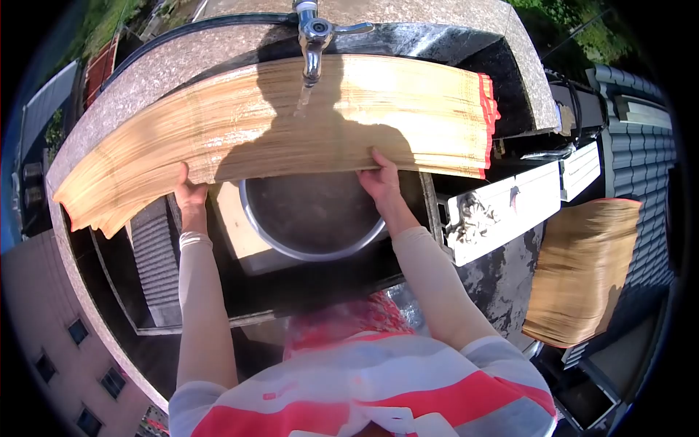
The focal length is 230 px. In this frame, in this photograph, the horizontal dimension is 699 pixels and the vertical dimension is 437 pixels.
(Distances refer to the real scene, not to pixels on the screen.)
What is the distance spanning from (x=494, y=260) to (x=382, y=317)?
130.9 centimetres

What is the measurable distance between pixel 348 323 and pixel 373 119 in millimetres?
460

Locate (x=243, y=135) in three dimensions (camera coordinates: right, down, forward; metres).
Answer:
(-0.201, -0.172, 0.411)

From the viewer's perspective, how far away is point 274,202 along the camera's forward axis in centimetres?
52.7

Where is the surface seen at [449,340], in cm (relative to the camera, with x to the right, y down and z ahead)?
(14.1, 15.8, 23.5)

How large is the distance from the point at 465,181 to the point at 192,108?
6.534 ft

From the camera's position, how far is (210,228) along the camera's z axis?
606 mm

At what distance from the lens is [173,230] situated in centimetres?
50.2

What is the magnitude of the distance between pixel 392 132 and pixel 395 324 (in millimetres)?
458

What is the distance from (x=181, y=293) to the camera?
288mm

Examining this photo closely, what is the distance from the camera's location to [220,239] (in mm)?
607

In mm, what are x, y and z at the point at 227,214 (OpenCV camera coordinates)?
(-332, -10, 597)

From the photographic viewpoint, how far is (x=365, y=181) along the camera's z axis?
1.557ft

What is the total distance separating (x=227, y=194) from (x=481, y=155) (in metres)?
0.671

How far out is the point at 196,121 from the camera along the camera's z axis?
1.215ft

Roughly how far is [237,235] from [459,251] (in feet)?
2.327

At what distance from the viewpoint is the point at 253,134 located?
1.361ft

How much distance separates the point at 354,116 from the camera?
16.53 inches
